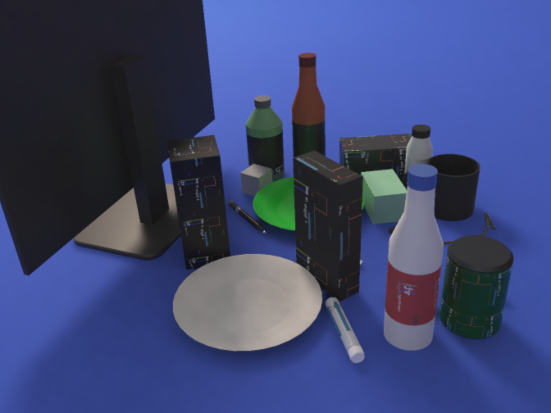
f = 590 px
Is the gap between the camera and the surface at (261, 330) smaller than 300 millimetres?
Options: No | Yes
No
Depth-wise, the surface at (334, 356) or the box near (199, 199): which comes first?
Options: the surface at (334, 356) | the box near (199, 199)
the surface at (334, 356)
How far away from the viewer does the monitor near (83, 115) sit?
Options: 525 millimetres | 814 millimetres | 1261 millimetres | 339 millimetres
814 millimetres
Compared with the surface at (22, 216), is the surface at (348, 46) closer to the camera?
Options: No | Yes
No
How far away from the viewer does the surface at (289, 238) sit?
Options: 945 millimetres | 1372 millimetres
945 millimetres
distance from camera to the bottle near (414, 265)?
Options: 661 millimetres | 171 millimetres | 336 millimetres
661 millimetres
So how far away from us is the block near (383, 196) in this picture?
Options: 162 millimetres | 945 millimetres | 525 millimetres | 291 millimetres
945 millimetres
